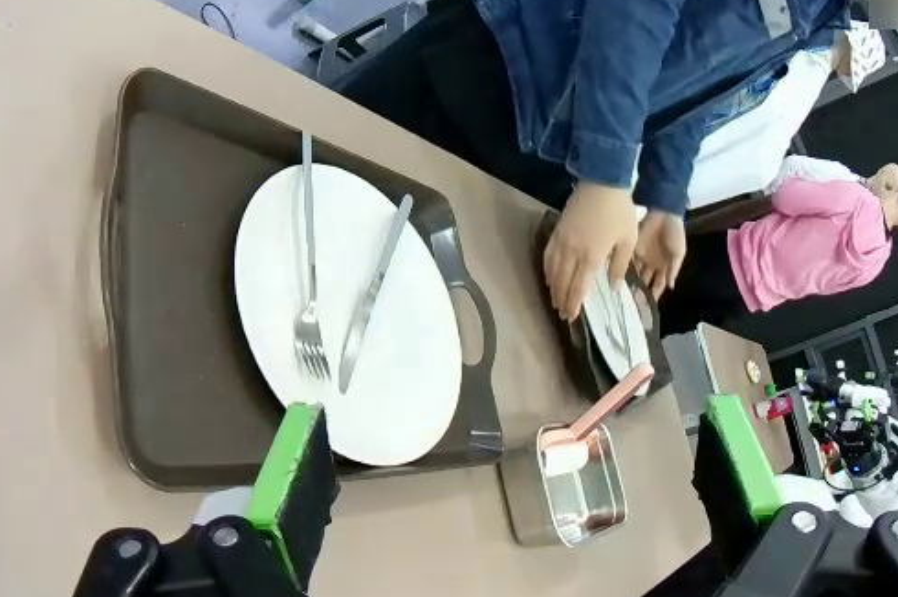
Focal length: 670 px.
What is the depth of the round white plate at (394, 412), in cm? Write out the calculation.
Real size ≈ 25.1 cm
Edge pixels: (277, 175), (418, 456)
Size in pixels = √((418 − 277)² + (456 − 175)²) = 314 px
Depth = focal length × real size / size in pixels = 670 × 25.1 / 314 = 53.6 cm
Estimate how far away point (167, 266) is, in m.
0.403
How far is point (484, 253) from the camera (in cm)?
79.2
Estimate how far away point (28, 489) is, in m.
0.265
